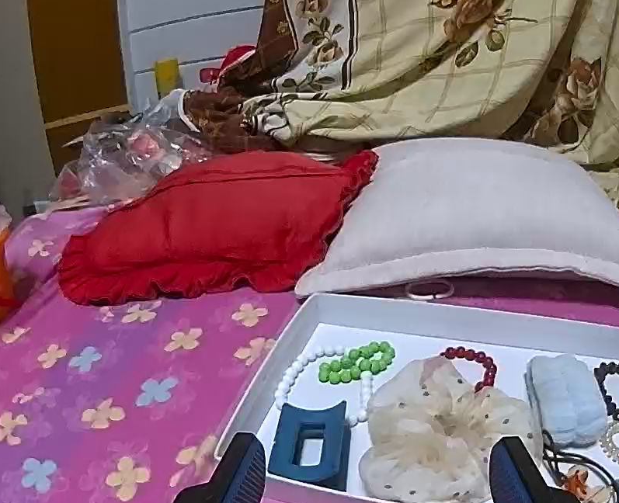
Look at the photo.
What distance separates pixel column 329, row 230 from the grey pillow near column 488, row 220?
about 17.7 centimetres
Quick one: pixel column 501, row 84 nearer the lens than pixel column 272, row 261?
no
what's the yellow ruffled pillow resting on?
it's red, and it's on the bed
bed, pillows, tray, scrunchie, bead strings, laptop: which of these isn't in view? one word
laptop
Are the camera and the grey pillow near column 488, row 220 more than 30 centimetres apart?
yes
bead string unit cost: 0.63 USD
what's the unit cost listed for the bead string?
0.63 USD
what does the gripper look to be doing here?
It seems to be picking or sorting hair accessories and beads in a white tray.
